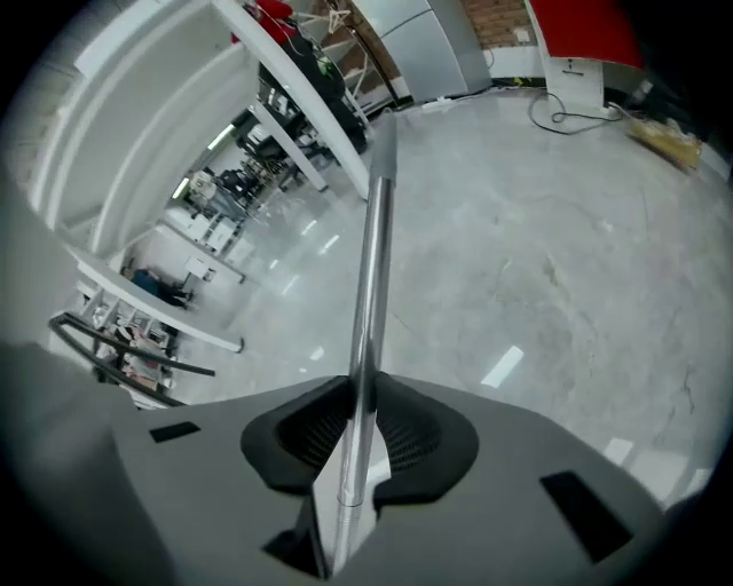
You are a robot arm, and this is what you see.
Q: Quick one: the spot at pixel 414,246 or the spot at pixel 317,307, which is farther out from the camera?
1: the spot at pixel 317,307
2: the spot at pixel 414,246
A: 1
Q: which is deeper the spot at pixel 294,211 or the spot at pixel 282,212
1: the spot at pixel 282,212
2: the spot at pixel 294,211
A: 1
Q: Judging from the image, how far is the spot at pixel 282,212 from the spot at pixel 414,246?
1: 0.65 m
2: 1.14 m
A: 2
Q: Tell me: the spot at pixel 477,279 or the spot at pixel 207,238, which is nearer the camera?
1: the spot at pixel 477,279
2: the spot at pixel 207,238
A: 1
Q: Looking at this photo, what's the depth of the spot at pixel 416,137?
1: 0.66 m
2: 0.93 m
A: 1
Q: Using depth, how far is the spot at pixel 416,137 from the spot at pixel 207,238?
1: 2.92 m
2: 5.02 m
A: 1
